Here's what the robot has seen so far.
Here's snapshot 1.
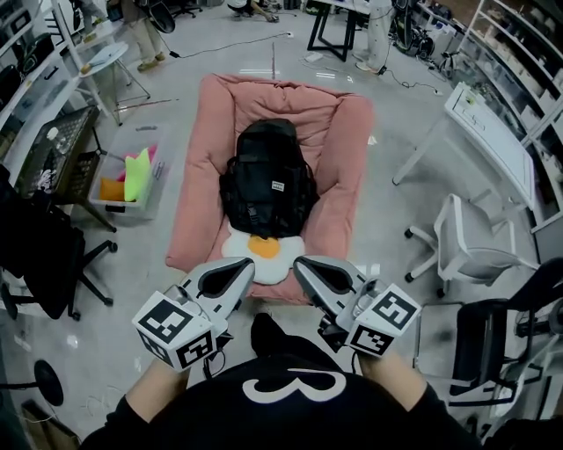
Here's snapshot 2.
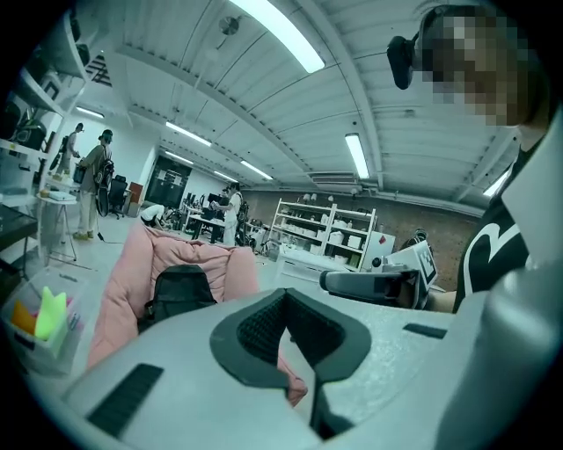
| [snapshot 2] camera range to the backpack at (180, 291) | 0.41 m |
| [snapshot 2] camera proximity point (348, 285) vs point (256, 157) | point (348, 285) |
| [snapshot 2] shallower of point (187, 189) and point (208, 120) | point (208, 120) |
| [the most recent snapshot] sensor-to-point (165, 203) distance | 4.26 m |
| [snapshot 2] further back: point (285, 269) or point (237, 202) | point (237, 202) |
